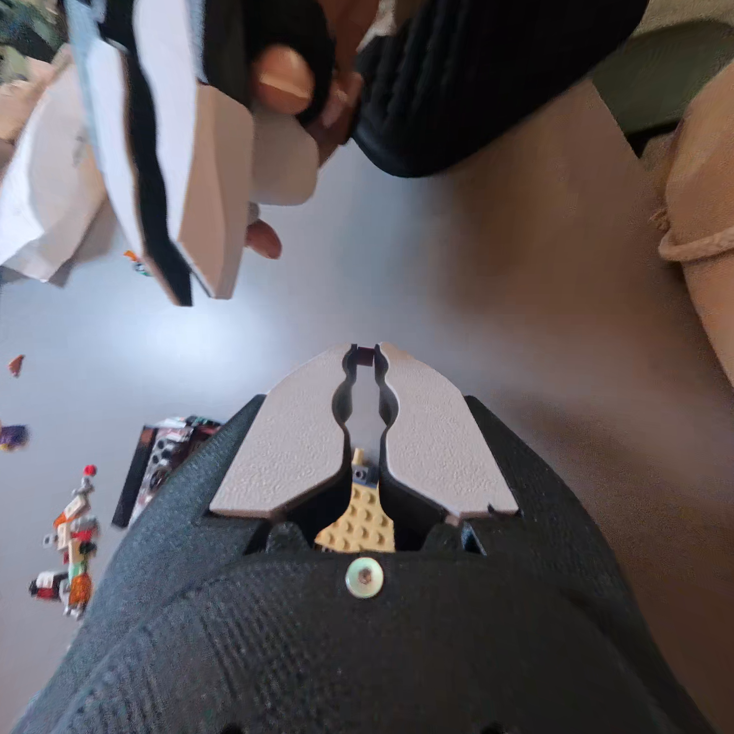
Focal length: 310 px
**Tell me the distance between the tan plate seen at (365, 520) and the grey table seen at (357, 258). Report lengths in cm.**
15.9

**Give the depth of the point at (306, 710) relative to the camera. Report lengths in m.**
0.038

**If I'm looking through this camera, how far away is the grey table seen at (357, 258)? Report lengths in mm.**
208

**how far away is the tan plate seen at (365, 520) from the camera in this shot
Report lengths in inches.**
5.9

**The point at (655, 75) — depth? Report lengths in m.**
0.249

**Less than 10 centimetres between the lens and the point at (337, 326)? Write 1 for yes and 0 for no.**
0

